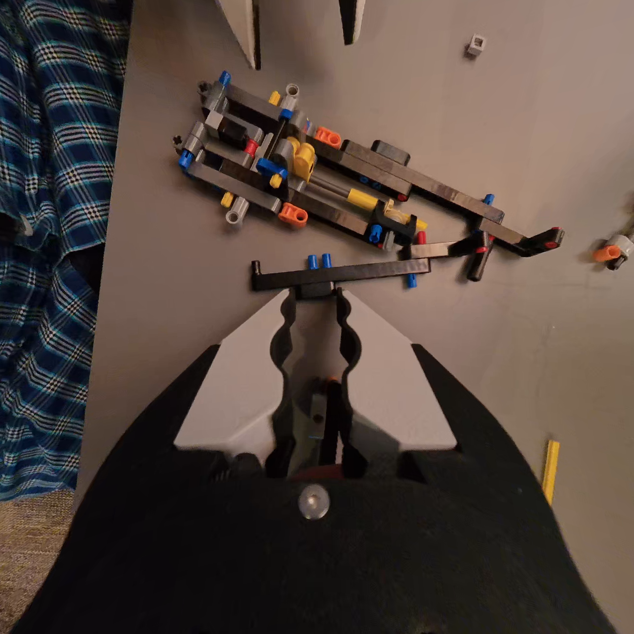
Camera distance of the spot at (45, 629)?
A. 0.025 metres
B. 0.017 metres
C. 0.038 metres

C

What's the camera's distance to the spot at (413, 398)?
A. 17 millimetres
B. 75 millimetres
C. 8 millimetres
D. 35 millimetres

B

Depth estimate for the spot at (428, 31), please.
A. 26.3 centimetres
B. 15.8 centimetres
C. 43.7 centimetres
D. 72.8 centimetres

B

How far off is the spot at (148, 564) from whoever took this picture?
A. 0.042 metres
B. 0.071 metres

A

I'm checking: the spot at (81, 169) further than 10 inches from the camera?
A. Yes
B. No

B

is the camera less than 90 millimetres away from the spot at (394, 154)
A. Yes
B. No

B

